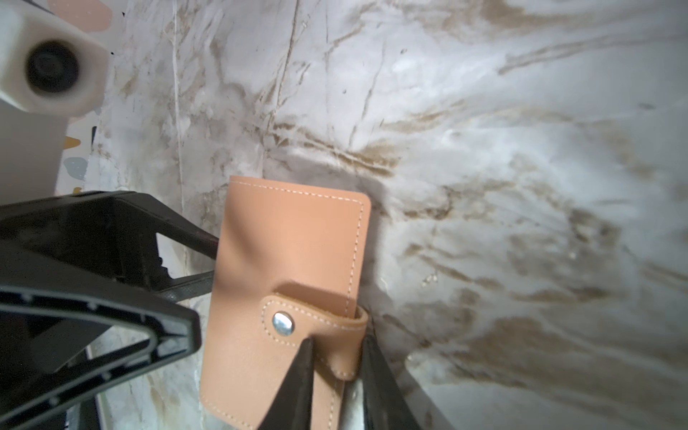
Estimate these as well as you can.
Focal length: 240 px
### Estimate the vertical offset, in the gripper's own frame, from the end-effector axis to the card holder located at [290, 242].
up: 3.2 cm

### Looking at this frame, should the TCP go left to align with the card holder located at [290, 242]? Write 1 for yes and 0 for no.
1

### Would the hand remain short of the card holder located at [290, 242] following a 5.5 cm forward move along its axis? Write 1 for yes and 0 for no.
0

